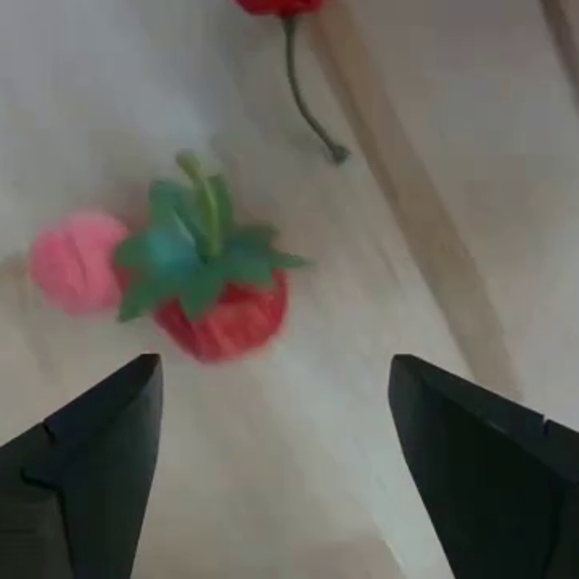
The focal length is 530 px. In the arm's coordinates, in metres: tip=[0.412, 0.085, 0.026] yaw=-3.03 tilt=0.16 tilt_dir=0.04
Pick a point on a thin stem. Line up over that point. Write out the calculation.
Thin stem: at (290, 61)
Going straight down, the gripper lands at: (301, 317)
Error right in the image ≈ -0.005 m
Error up in the image ≈ 0.063 m
Image right, in the arm's axes = (cos(yaw), sin(yaw)) = (cos(-3.03), sin(-3.03)) = (-0.994, -0.111)
Image up, in the arm's axes = (-sin(yaw), cos(yaw)) = (0.111, -0.994)
Move = error right × image right + error up × image up = -0.005 × (-0.994, -0.111) + 0.063 × (0.111, -0.994) = (0.012, -0.062) m
New position = tip + move = (0.412, 0.085) + (0.012, -0.062) = (0.424, 0.023) m
Distance to move = √(0.012² + (-0.062)²) = 0.063 m
Lined up before the move (within 0.02 m)? 0.063 ≥ 0.02, so no
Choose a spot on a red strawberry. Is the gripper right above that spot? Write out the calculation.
Red strawberry: at (219, 306)
Going straight down, the gripper lands at: (301, 317)
Error right in the image ≈ -0.016 m
Error up in the image ≈ 0.014 m
Image right, in the arm's axes = (cos(yaw), sin(yaw)) = (cos(-3.03), sin(-3.03)) = (-0.994, -0.111)
Image up, in the arm's axes = (-sin(yaw), cos(yaw)) = (0.111, -0.994)
Move = error right × image right + error up × image up = -0.016 × (-0.994, -0.111) + 0.014 × (0.111, -0.994) = (0.017, -0.012) m
New position = tip + move = (0.412, 0.085) + (0.017, -0.012) = (0.429, 0.073) m
Distance to move = √(0.017² + (-0.012)²) = 0.021 m
Lined up (within 0.02 m)? 0.021 ≥ 0.02, so no
